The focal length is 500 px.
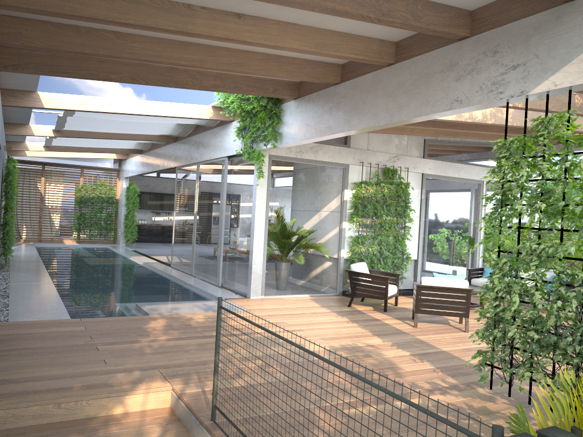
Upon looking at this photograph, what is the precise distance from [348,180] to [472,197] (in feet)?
12.0

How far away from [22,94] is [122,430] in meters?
6.71

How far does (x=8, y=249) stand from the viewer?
10939 mm

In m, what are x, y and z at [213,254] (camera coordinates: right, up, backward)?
(-1.70, -0.79, -10.99)

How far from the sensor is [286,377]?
4.81 m

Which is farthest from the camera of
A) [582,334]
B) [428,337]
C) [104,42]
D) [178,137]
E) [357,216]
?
[178,137]

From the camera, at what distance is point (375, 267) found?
33.8ft

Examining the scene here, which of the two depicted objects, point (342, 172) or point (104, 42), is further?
point (342, 172)

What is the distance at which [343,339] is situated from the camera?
6472 mm

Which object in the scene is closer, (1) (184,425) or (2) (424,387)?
(1) (184,425)

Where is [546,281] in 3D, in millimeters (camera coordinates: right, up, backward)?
(2157, -536, -4265)

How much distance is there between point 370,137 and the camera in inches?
411

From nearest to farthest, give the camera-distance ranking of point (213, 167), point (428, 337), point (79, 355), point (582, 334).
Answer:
point (582, 334)
point (79, 355)
point (428, 337)
point (213, 167)

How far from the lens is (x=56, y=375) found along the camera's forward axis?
4.51 metres

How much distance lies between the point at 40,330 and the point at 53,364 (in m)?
1.46

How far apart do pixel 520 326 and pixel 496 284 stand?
41 cm

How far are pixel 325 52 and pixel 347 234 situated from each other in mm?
5212

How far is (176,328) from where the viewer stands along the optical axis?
657 centimetres

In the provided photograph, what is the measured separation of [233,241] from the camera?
10.2m

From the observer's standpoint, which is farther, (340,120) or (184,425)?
(340,120)

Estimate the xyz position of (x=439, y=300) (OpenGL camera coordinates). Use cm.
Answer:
(217, -119, -738)

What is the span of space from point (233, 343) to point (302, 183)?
14.5 ft

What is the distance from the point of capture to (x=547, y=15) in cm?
425
